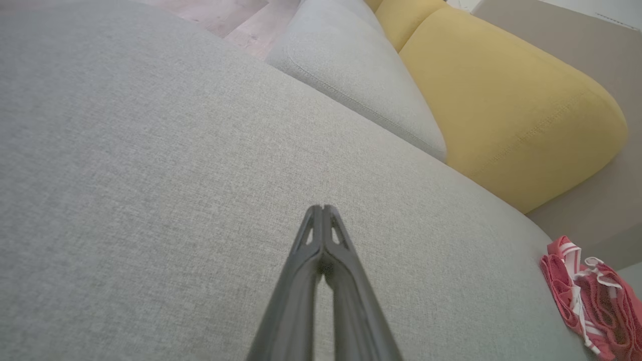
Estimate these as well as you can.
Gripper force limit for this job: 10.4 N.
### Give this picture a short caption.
Gripper above a grey and yellow sofa

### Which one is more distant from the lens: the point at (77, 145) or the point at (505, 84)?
The point at (505, 84)

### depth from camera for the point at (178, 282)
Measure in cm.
14.4 cm

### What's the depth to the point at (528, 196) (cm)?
70.7 cm

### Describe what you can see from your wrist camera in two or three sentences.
I'm looking over a wide, light grey upholstered surface, with my closed gripper pointing into view from the bottom. Grey and yellow padded cushions run along the upper right, and a bundle of red and white fabric lies at the right edge. A bit of pale wood-look flooring shows at the top.

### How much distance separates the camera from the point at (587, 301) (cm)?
36.4 cm

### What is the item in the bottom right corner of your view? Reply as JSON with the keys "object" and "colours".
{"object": "folded or bunched fabric", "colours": ["red", "white"]}

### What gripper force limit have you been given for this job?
My gripper force limit for this job is 10.4 N.

